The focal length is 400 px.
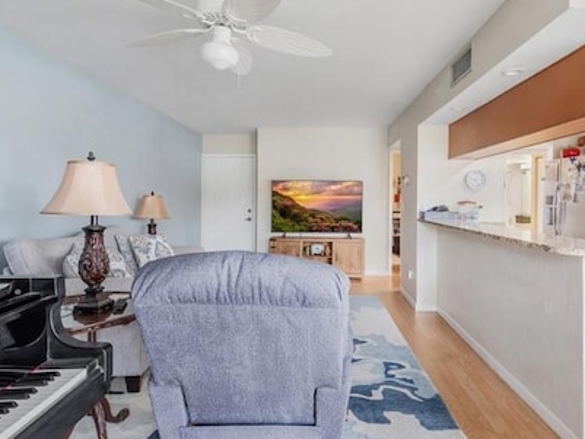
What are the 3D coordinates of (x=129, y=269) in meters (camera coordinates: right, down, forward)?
(-1.40, 0.42, 3.60)

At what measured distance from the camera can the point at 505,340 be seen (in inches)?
105

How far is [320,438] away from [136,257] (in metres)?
2.62

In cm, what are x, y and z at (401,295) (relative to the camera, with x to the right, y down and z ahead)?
(141, 95, 506)

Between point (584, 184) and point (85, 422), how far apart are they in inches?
170

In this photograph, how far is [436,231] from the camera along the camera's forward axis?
4.22m

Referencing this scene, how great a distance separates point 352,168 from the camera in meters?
6.23

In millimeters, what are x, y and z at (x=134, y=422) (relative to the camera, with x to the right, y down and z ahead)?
(-830, 1076, 2272)

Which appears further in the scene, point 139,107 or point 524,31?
point 139,107

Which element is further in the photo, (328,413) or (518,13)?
(518,13)

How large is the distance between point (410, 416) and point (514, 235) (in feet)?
4.23

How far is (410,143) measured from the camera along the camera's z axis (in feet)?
15.5

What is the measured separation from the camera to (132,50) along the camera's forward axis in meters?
3.13

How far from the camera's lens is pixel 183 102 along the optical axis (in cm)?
476

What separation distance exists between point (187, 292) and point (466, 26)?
2.38 m

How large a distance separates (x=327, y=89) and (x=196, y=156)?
3.35 metres

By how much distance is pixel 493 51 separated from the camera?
2.31m

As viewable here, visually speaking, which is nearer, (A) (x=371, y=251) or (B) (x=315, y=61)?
(B) (x=315, y=61)

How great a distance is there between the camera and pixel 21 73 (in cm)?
299

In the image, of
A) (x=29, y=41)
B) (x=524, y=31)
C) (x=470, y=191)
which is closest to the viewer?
(x=524, y=31)

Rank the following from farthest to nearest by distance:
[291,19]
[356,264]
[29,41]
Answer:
[356,264] > [29,41] > [291,19]

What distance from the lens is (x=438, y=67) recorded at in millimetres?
3302

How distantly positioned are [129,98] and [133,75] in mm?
852
